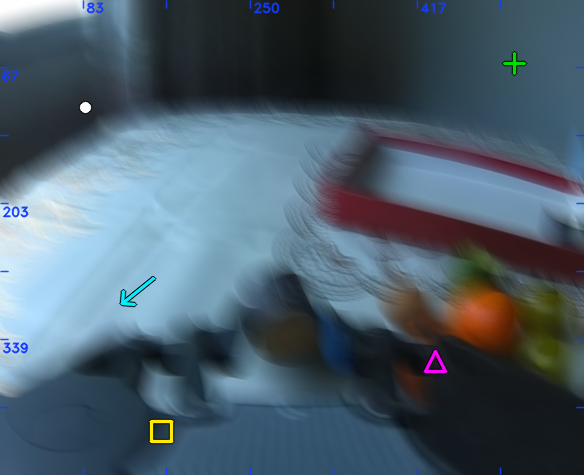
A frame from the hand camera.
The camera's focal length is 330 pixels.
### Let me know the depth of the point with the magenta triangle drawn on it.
It's about 8.0 cm away.

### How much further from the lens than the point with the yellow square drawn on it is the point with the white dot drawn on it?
Approximately 60.1 cm.

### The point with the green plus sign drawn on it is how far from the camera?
About 82.9 cm from the camera.

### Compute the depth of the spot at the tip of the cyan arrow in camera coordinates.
Depth: 18.9 cm.

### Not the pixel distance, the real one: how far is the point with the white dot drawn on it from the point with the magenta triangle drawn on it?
Straight line: 87.6 cm.

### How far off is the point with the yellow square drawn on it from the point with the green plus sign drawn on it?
129.0 cm

